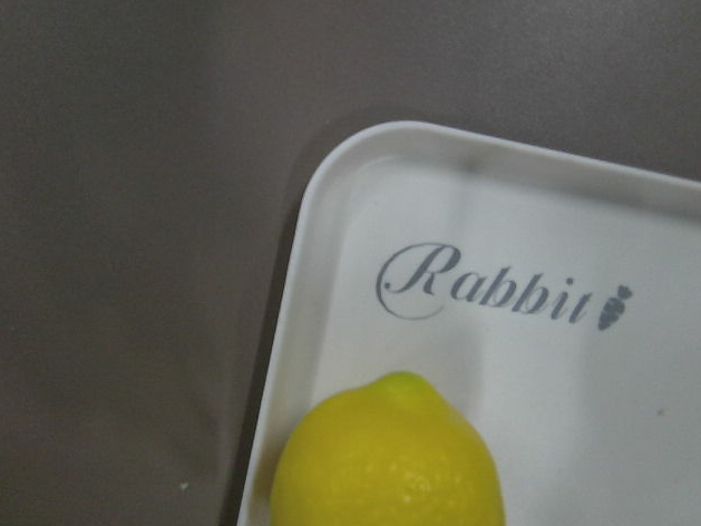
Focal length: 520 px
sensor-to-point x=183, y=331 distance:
0.193 m.
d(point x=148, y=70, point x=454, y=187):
0.119 m.
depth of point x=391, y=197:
0.194 m.
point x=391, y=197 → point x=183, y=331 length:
0.092 m.
